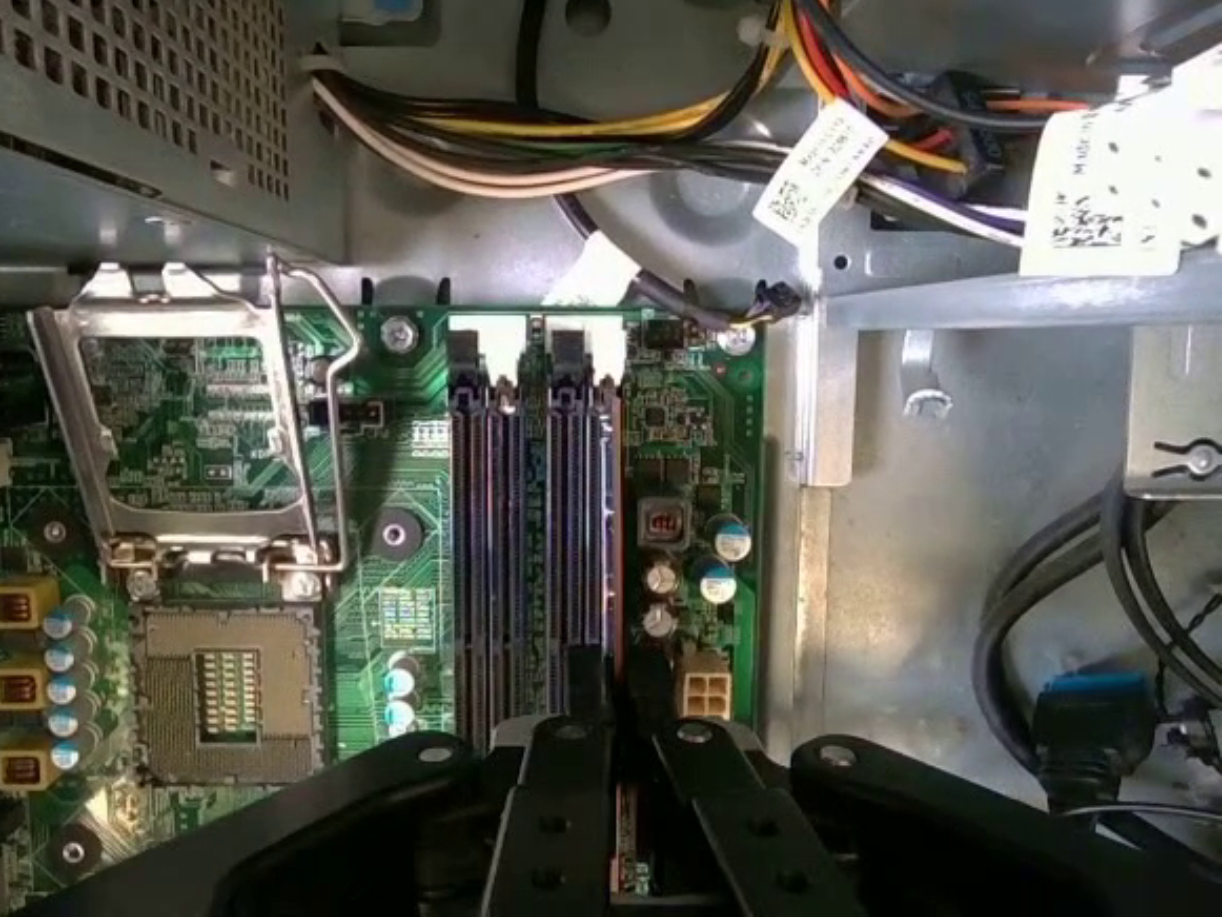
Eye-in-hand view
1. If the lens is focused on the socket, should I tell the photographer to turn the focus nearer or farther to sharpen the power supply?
nearer
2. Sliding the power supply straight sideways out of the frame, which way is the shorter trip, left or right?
left
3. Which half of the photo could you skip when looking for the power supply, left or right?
right
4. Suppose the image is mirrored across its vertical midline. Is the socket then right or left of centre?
right
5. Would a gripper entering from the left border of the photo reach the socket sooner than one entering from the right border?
yes
